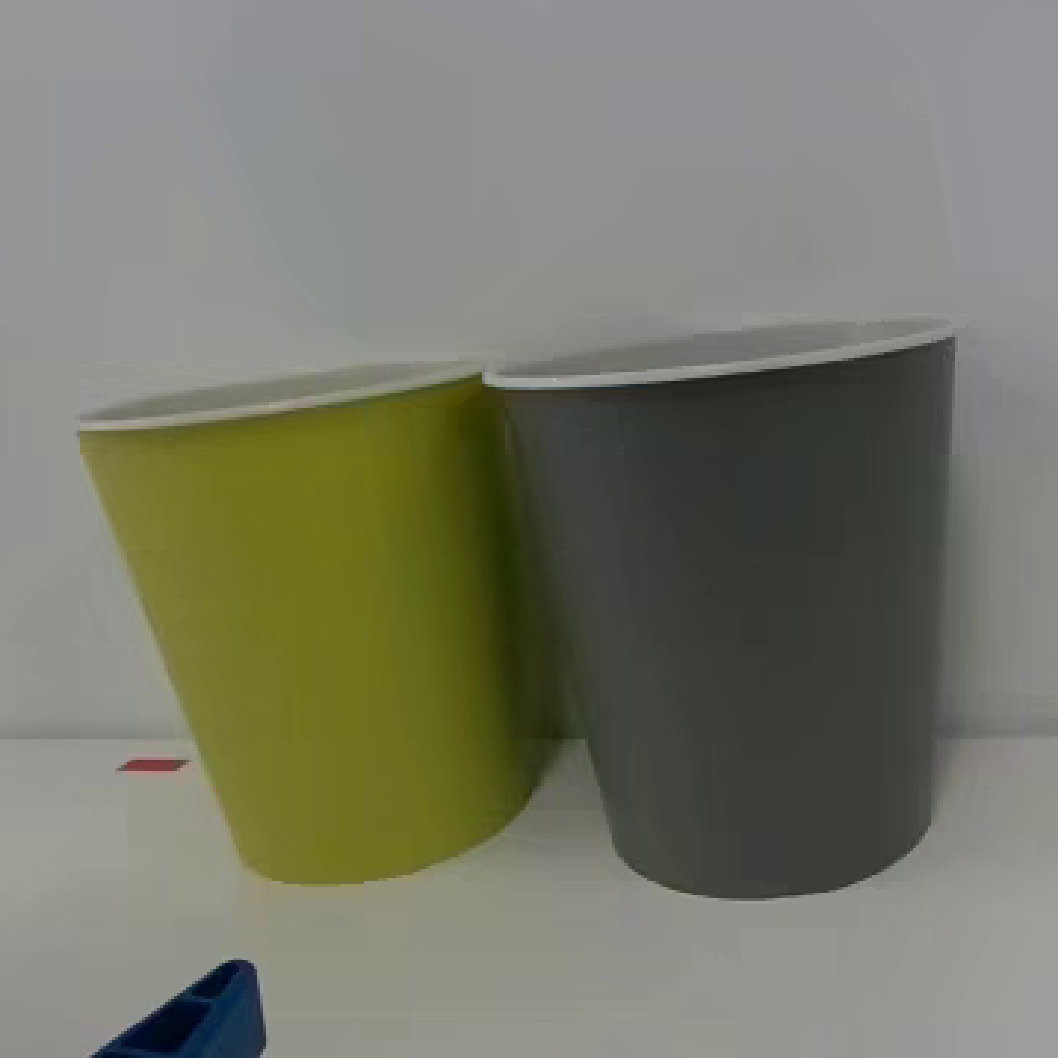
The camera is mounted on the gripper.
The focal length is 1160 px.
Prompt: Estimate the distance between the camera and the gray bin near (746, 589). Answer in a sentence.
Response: The depth of the gray bin near (746, 589) is 446 millimeters.

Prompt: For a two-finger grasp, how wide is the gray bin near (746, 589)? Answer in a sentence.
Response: In reality, the gray bin near (746, 589) is 159 millimeters wide.

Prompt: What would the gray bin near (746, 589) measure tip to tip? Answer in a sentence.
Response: The longest side of the gray bin near (746, 589) is approximately 279 millimeters.

